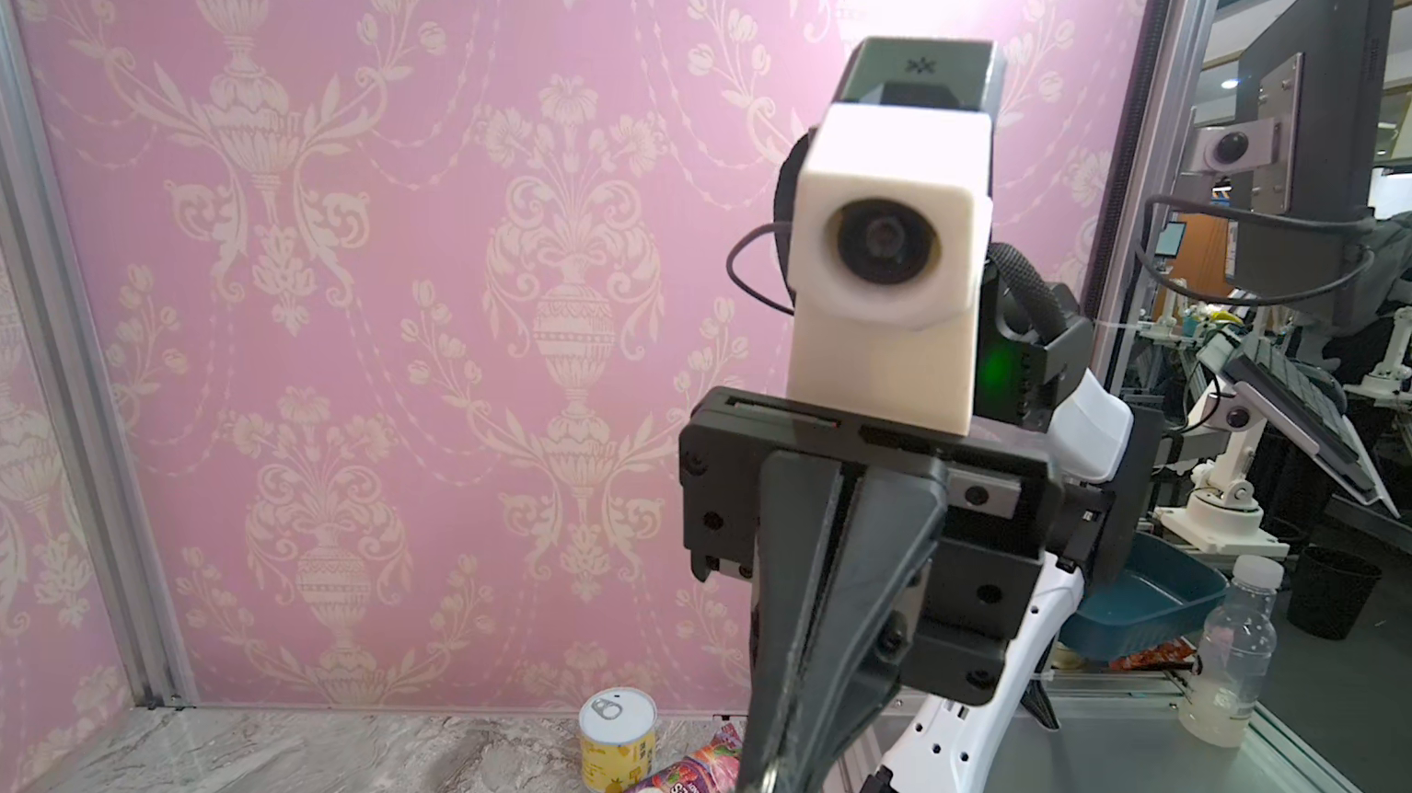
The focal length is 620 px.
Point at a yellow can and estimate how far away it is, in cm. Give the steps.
Position in the image: (617, 719)
Edge pixels: (581, 742), (653, 742)
Size in the image = 653 - 581 = 72 px
Real size ≈ 6.7 cm
Distance = focal length · real size / size in the image = 620 · 6.7 / 72 = 57.7 cm
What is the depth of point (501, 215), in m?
0.589
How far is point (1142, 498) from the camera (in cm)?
43.9
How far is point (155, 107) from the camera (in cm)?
54.6
